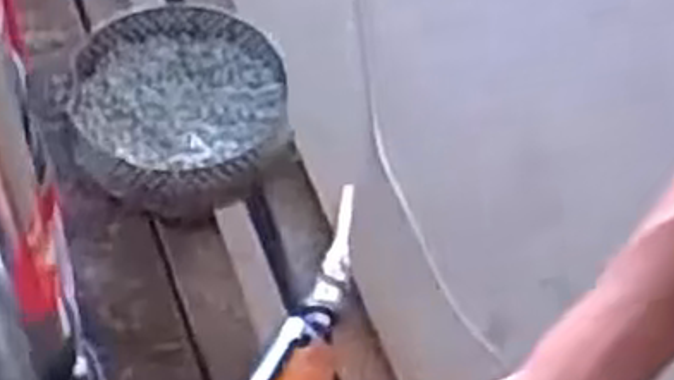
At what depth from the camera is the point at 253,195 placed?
2.655 ft

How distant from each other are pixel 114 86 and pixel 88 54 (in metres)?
0.028

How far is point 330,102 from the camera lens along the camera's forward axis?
2393 millimetres

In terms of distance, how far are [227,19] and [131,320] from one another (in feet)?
0.729

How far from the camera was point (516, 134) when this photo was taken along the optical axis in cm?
243.2

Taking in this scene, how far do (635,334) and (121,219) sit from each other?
0.392m

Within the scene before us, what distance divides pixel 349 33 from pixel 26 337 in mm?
1982

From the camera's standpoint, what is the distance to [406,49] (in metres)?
2.445

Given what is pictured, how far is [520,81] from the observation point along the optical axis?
249.3cm

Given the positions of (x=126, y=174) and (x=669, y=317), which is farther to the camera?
(x=126, y=174)

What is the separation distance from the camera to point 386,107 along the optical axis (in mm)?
2402

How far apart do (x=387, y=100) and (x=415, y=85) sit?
0.067m

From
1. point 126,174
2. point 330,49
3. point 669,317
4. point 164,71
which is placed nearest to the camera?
point 669,317

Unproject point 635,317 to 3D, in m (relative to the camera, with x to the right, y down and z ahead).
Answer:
(0.111, 0.048, 0.490)

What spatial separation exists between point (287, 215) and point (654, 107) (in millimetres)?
1819

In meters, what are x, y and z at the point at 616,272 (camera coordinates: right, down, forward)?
(0.106, 0.032, 0.503)

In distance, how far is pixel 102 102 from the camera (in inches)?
32.62

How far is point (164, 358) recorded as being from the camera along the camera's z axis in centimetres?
74.4

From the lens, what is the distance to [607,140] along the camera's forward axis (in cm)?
247.3

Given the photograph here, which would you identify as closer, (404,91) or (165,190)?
(165,190)

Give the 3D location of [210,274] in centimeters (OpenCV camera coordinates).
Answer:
(-7.7, 5.1, 78.8)

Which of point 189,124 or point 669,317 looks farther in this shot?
point 189,124

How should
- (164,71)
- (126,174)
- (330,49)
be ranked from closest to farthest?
(126,174) → (164,71) → (330,49)
